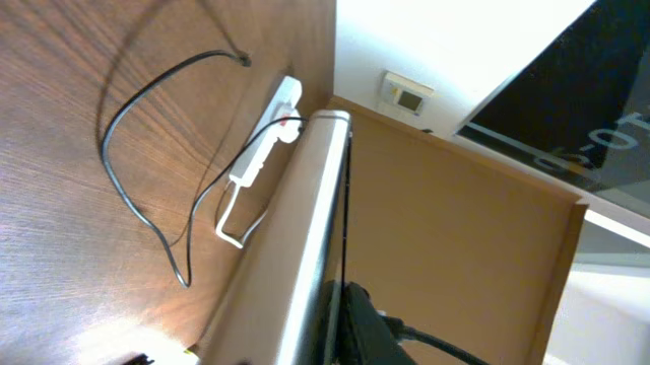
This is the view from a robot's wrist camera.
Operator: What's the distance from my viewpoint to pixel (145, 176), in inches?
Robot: around 13.3 in
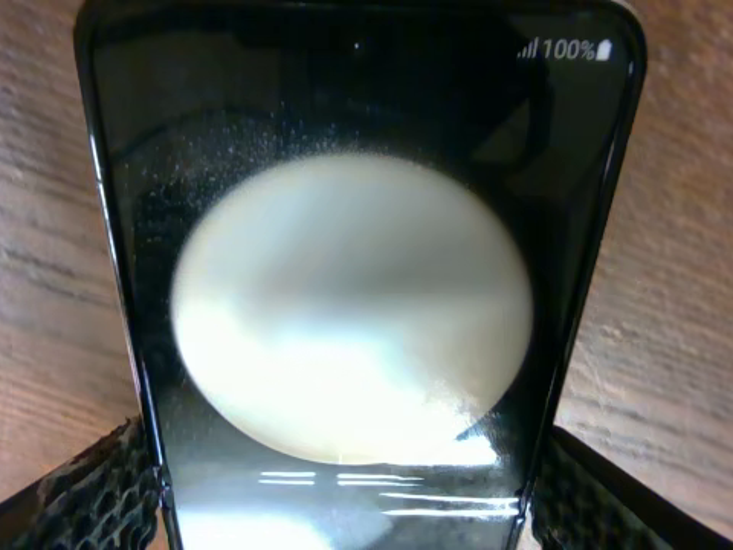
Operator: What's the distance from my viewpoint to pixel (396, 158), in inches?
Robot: around 2.5 in
